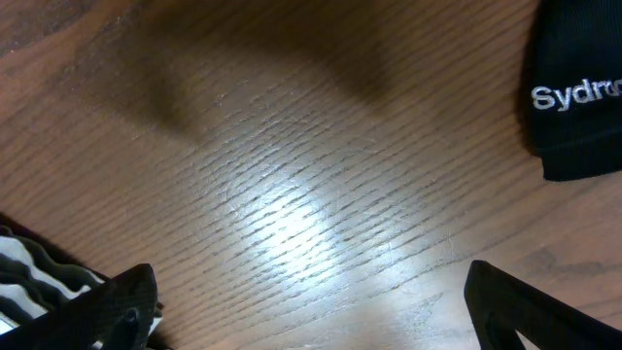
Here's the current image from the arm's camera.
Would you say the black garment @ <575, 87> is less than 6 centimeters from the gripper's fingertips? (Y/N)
N
